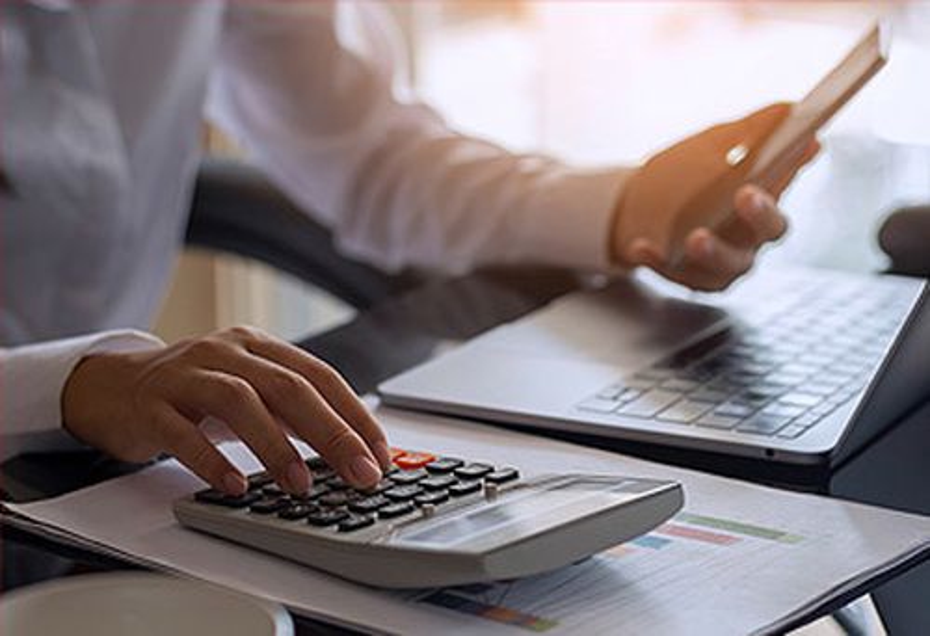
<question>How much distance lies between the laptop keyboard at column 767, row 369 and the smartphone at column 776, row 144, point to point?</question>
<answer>0.17 m.</answer>
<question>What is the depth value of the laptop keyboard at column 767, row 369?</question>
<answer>1.35 m.</answer>
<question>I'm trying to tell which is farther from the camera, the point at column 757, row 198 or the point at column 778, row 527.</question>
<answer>The point at column 757, row 198.</answer>
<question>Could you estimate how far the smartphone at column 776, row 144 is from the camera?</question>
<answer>1.47 m.</answer>
